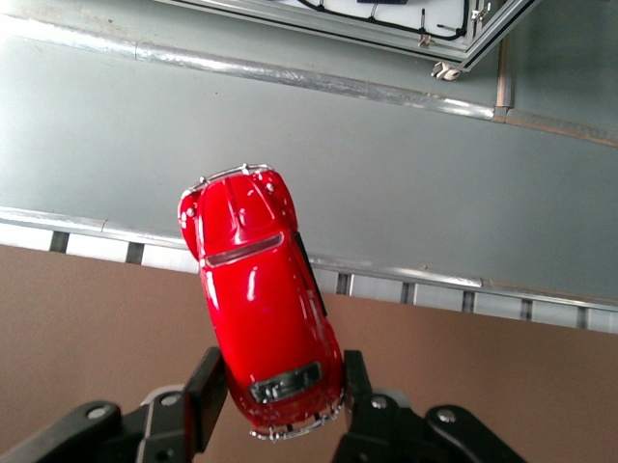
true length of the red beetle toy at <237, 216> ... 0.104 m
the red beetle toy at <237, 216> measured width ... 0.039 m
